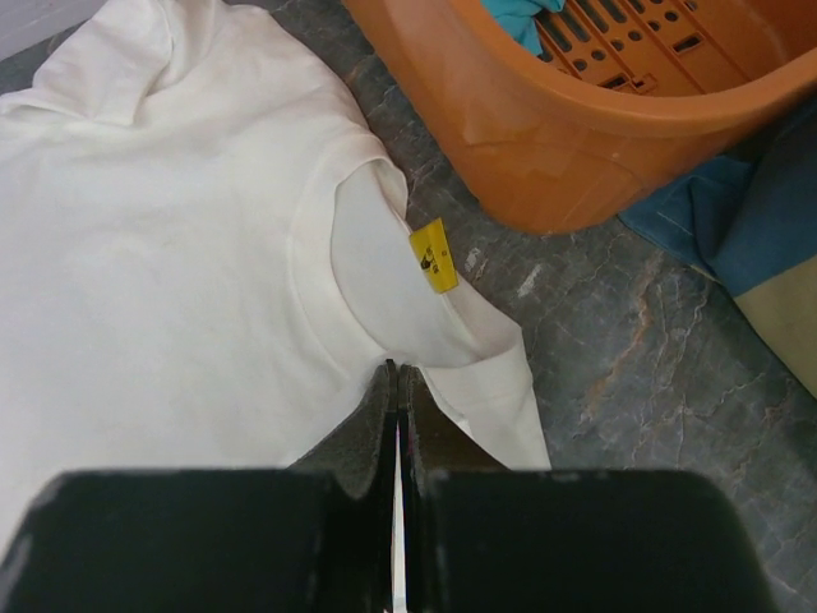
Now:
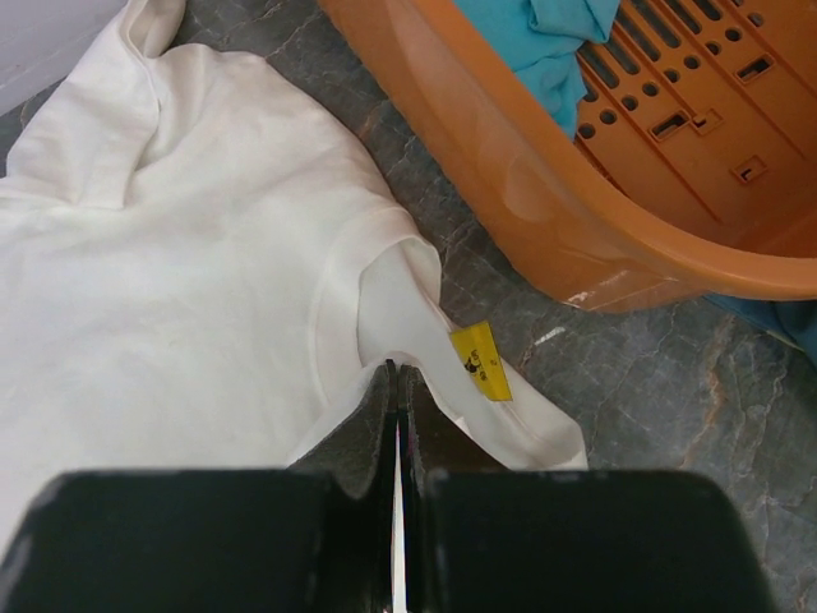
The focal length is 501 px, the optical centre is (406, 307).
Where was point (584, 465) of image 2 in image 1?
[524, 366]
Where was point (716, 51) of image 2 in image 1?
[656, 28]
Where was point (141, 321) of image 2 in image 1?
[138, 223]
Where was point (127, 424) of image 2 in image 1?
[117, 310]
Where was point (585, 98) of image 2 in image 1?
[542, 59]
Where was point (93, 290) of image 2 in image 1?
[99, 195]
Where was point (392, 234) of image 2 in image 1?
[365, 154]
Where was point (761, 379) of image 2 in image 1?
[684, 306]
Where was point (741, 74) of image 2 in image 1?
[676, 48]
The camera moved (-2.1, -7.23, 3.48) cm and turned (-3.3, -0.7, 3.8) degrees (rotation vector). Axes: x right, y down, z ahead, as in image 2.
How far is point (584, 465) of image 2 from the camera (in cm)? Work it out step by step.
In image 1: (524, 366)
Lens distortion: small
With the camera's turn undone = (524, 366) rotated by (3.3, 0.7, -3.8) degrees = (533, 329)
Shift in y = 329 - 465 = -136 px
Pixels from centre = 329 - 307 = 22 px
Depth = (focal length * move down - pixels from centre * move ahead) / shift = (501 * (-7.23) - 22 * 3.48) / (-136) = (-3622.23 - 76.56) / (-136) = -3698.79 / (-136) = 27.2 cm
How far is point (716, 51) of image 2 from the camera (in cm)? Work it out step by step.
In image 1: (656, 28)
Lens distortion: small
With the camera's turn undone = (656, 28) rotated by (3.3, 0.7, -3.8) degrees = (652, -30)
Shift in y = -30 - 51 = -81 px
Pixels from centre = -30 - 307 = -337 px
Depth = (focal length * move down - pixels from centre * move ahead) / shift = (501 * (-7.23) - (-337) * 3.48) / (-81) = (-3622.23 - (-1172.76)) / (-81) = -2449.47 / (-81) = 30.2 cm
